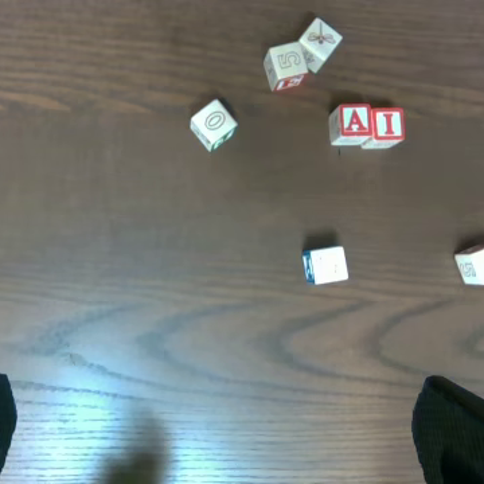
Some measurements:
the block at (211,125) span across = 35 mm.
the block at (211,125) camera distance = 386 mm.
